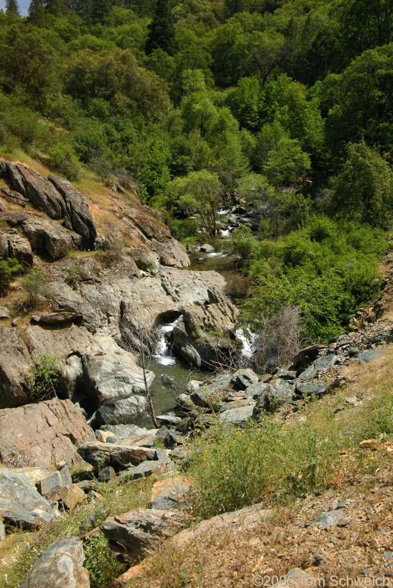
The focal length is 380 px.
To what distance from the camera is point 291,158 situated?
104 feet

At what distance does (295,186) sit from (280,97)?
1995 cm

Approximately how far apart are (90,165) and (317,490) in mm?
26606

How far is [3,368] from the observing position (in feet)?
41.6

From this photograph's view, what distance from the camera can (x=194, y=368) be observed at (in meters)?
16.1

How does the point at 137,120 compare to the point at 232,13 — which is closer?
the point at 137,120

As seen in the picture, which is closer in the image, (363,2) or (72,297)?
(72,297)

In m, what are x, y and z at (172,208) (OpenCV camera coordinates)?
(-1.96, -6.95, 30.73)

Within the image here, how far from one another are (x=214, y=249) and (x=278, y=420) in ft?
72.0

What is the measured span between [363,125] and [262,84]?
110ft

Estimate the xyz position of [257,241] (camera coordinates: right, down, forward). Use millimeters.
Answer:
(4043, -3493, 25172)

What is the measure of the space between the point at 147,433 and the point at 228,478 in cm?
692

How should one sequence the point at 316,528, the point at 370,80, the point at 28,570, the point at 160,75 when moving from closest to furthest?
1. the point at 316,528
2. the point at 28,570
3. the point at 370,80
4. the point at 160,75

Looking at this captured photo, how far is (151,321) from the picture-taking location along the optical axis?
17.6 metres

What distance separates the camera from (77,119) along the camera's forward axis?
30250mm

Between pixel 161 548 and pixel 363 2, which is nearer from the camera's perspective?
pixel 161 548

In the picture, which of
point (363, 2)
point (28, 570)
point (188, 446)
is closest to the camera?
point (28, 570)

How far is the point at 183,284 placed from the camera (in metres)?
20.4

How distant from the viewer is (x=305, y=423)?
18.5 ft

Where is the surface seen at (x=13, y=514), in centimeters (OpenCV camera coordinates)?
(-311, 376, 648)

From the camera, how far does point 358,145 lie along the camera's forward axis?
21.7 meters

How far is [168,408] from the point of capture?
44.4 ft

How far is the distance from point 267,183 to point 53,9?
63.0 m
